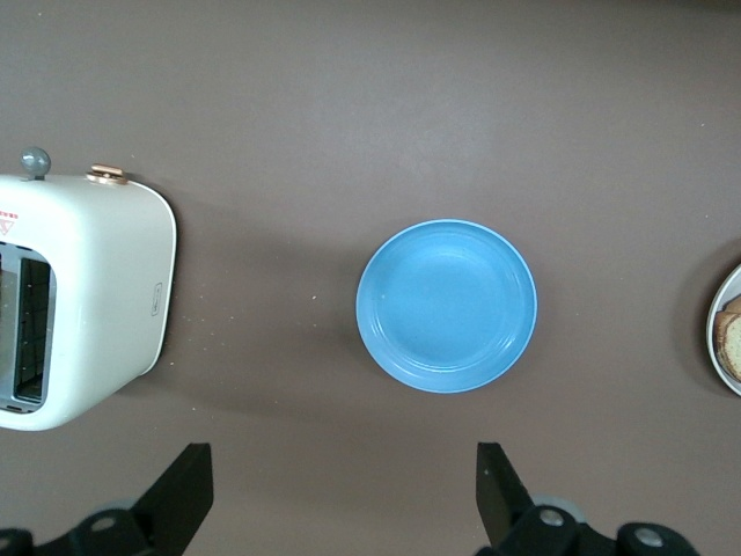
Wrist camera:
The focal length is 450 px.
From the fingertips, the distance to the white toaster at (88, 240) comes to 32.1 centimetres.
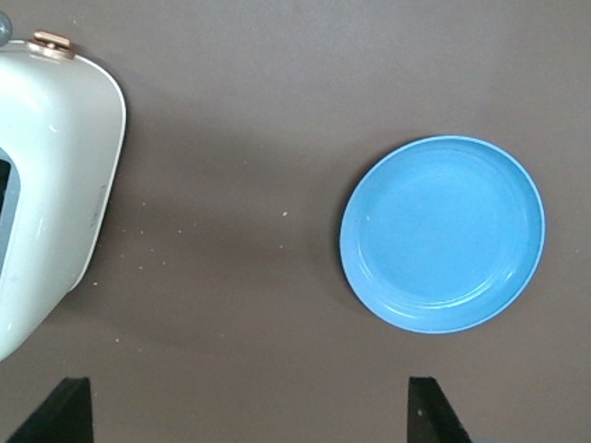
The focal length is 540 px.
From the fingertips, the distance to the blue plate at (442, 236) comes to 40.2 centimetres.
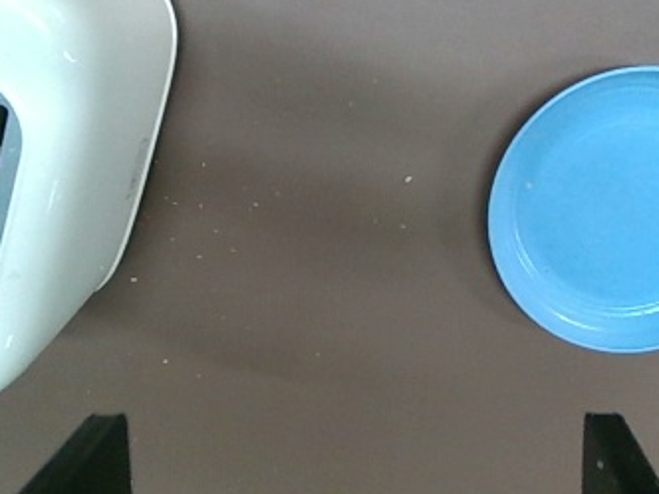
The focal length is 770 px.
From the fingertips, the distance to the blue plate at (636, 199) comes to 39.5 centimetres.
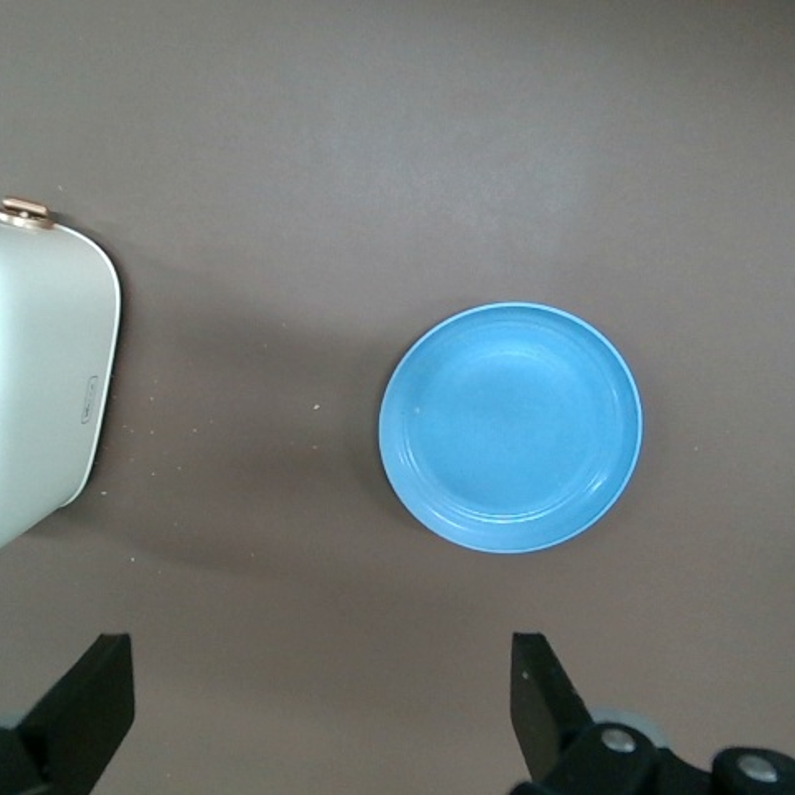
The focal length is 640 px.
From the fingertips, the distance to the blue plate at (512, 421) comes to 36.7 centimetres.
